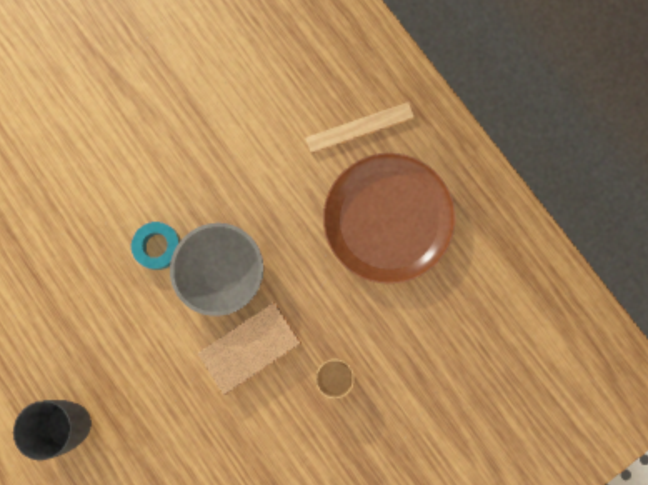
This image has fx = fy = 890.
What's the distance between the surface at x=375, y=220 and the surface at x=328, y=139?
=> 12.3 cm
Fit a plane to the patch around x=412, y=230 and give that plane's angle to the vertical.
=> 90 deg
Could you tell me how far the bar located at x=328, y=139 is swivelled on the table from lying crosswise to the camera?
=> 19 deg
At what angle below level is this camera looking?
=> 81 deg
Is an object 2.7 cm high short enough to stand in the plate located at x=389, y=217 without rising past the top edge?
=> nope
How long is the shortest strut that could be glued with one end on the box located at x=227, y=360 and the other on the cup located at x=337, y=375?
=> 3.9 cm
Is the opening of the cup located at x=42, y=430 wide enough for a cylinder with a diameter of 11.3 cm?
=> nope
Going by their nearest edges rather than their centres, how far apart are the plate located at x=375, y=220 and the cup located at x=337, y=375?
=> 10.3 cm
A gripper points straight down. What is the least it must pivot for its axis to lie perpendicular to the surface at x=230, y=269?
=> 0 deg
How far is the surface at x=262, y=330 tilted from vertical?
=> 90 deg
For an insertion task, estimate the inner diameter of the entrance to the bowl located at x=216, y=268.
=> 10.5 cm
